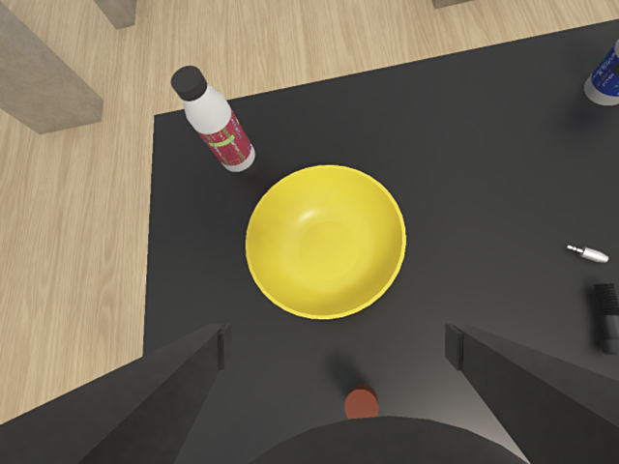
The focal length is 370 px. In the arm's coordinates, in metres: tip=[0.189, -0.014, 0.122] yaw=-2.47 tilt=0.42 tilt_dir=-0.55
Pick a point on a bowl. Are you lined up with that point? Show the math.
Bowl: at (325, 242)
Where the gripper would land: (357, 350)
Offset right in the image ≈ -0.031 m
Offset up in the image ≈ 0.114 m
Image right, in the arm's axes = (cos(yaw), sin(yaw)) = (cos(-2.47), sin(-2.47)) = (-0.783, -0.622)
Image up, in the arm's axes = (-sin(yaw), cos(yaw)) = (0.622, -0.783)
Move = offset right × image right + offset up × image up = -0.031 × (-0.783, -0.622) + 0.114 × (0.622, -0.783) = (0.095, -0.070) m
New position = tip + move = (0.189, -0.014) + (0.095, -0.070) = (0.284, -0.084) m
Distance to move = √(0.095² + (-0.070)²) = 0.118 m
Lined up (within 0.02 m)? 0.118 ≥ 0.02, so no
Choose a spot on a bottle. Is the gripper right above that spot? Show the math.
Bottle: at (213, 119)
Where the gripper would land: (357, 350)
Offset right in the image ≈ -0.131 m
Offset up in the image ≈ 0.216 m
Image right, in the arm's axes = (cos(yaw), sin(yaw)) = (cos(-2.47), sin(-2.47)) = (-0.783, -0.622)
Image up, in the arm's axes = (-sin(yaw), cos(yaw)) = (0.622, -0.783)
Move = offset right × image right + offset up × image up = -0.131 × (-0.783, -0.622) + 0.216 × (0.622, -0.783) = (0.237, -0.088) m
New position = tip + move = (0.189, -0.014) + (0.237, -0.088) = (0.426, -0.102) m
Distance to move = √(0.237² + (-0.088)²) = 0.253 m
Lined up (within 0.02 m)? 0.253 ≥ 0.02, so no
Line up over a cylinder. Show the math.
Cylinder: at (362, 402)
Where the gripper would land: (357, 350)
Offset right in the image ≈ 0.005 m
Offset up in the image ≈ -0.042 m
Image right, in the arm's axes = (cos(yaw), sin(yaw)) = (cos(-2.47), sin(-2.47)) = (-0.783, -0.622)
Image up, in the arm's axes = (-sin(yaw), cos(yaw)) = (0.622, -0.783)
Move = offset right × image right + offset up × image up = 0.005 × (-0.783, -0.622) + (-0.042) × (0.622, -0.783) = (-0.030, 0.030) m
New position = tip + move = (0.189, -0.014) + (-0.030, 0.030) = (0.159, 0.016) m
Distance to move = √((-0.030)² + 0.030²) = 0.042 m
Lined up already (within 0.02 m)? 0.042 ≥ 0.02, so no
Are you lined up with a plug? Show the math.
Plug: at (590, 253)
Where the gripper would land: (357, 350)
Offset right in the image ≈ 0.226 m
Offset up in the image ≈ 0.088 m
Image right, in the arm's axes = (cos(yaw), sin(yaw)) = (cos(-2.47), sin(-2.47)) = (-0.783, -0.622)
Image up, in the arm's axes = (-sin(yaw), cos(yaw)) = (0.622, -0.783)
Move = offset right × image right + offset up × image up = 0.226 × (-0.783, -0.622) + 0.088 × (0.622, -0.783) = (-0.122, -0.209) m
New position = tip + move = (0.189, -0.014) + (-0.122, -0.209) = (0.067, -0.223) m
Distance to move = √((-0.122)² + (-0.209)²) = 0.242 m
Lined up (within 0.02 m)? 0.242 ≥ 0.02, so no
